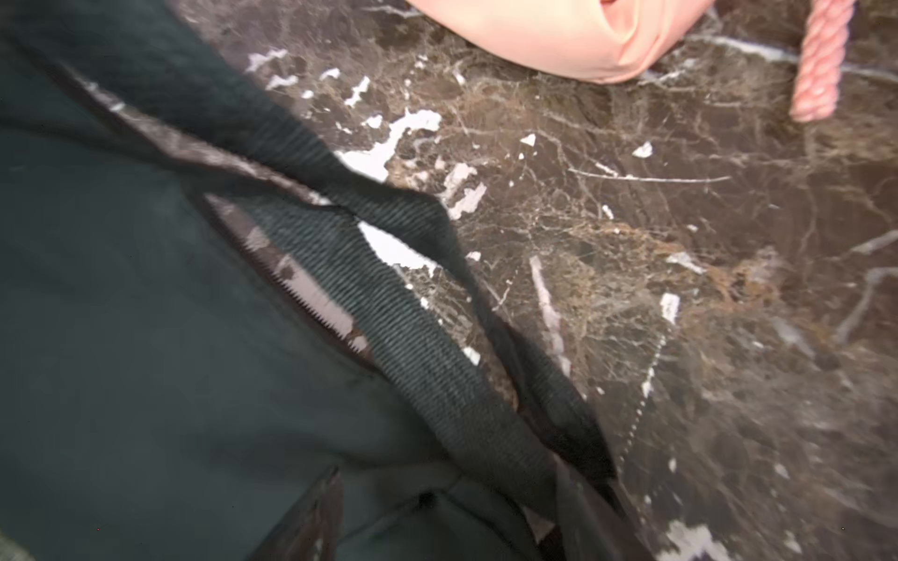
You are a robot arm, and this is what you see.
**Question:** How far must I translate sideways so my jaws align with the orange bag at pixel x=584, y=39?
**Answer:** 5.3 centimetres right

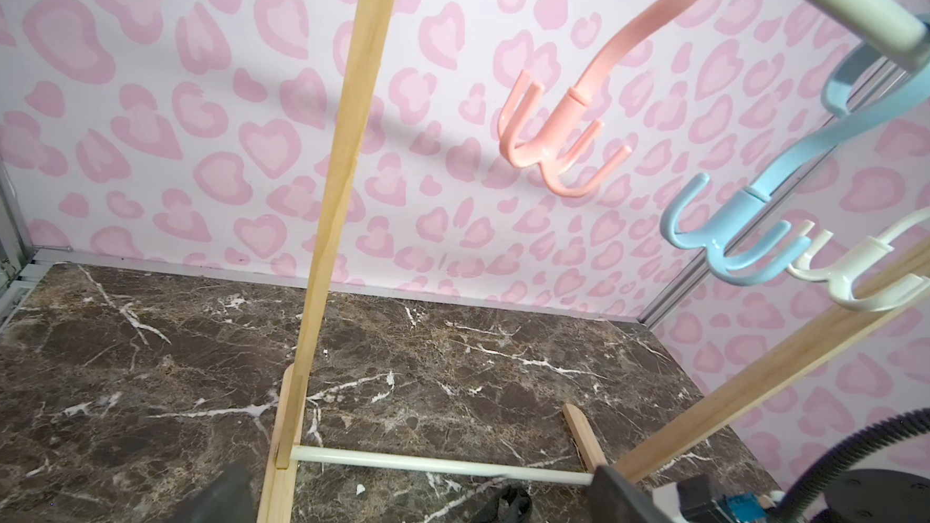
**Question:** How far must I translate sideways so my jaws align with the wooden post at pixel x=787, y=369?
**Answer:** 34.0 centimetres right

